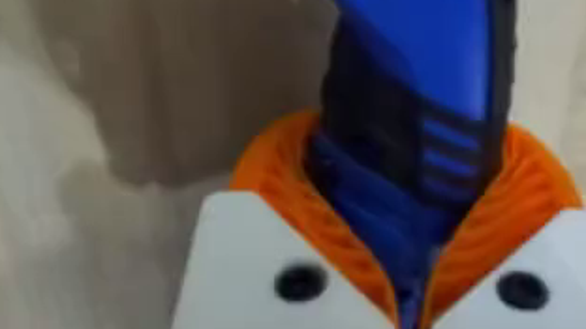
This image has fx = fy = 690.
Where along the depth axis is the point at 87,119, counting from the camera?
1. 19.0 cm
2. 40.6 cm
1
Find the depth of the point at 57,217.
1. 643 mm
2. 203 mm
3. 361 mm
2
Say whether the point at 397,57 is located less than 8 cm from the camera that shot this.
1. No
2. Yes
1
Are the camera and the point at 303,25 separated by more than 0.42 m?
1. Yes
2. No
2
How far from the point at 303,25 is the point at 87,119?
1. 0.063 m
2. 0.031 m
1
